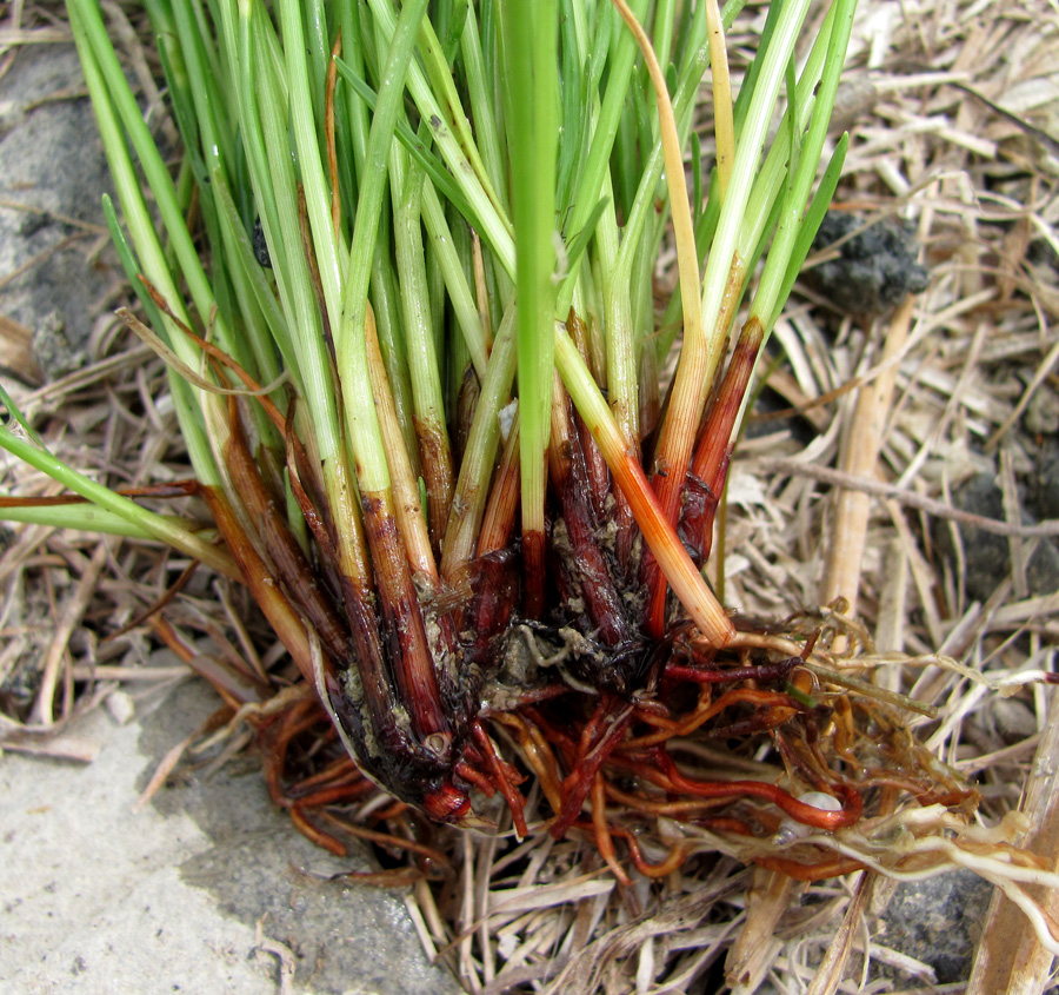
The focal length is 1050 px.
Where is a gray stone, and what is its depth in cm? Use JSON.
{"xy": [938, 922], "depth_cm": 14.9}
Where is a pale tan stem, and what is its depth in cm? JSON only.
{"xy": [863, 466], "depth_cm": 17.3}
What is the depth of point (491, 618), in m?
0.141
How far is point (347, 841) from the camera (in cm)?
15.7
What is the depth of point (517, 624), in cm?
14.2
